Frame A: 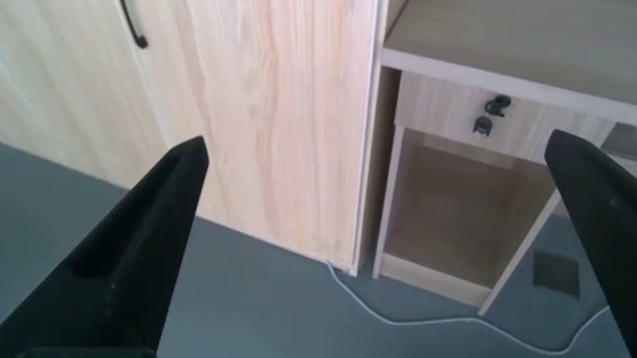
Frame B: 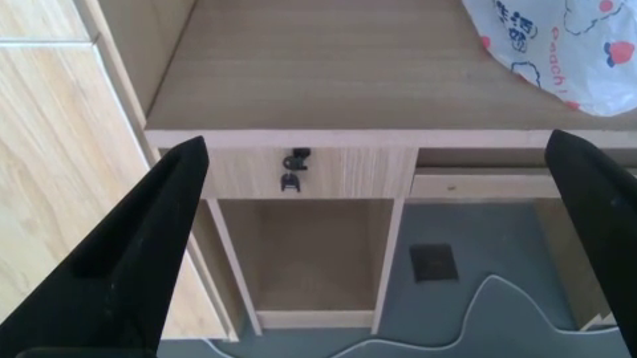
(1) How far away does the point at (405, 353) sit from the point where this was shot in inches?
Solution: ~39 inches
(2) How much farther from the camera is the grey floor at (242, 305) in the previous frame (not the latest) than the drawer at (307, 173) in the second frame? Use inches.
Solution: 20 inches
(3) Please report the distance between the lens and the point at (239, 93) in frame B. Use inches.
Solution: ~21 inches
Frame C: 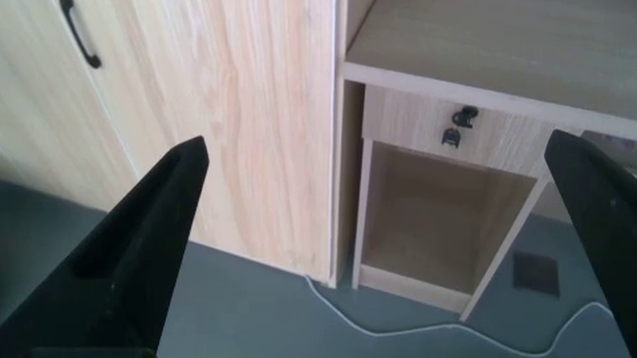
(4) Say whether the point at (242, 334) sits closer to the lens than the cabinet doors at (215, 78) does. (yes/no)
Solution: No
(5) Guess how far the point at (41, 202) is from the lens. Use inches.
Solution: ~49 inches
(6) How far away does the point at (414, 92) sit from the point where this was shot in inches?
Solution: ~22 inches
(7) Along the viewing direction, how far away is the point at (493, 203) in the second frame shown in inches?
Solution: ~49 inches
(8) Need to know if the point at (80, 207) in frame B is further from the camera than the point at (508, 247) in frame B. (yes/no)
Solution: No
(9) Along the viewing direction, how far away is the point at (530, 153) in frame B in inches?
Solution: ~23 inches
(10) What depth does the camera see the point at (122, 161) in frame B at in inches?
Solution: ~21 inches
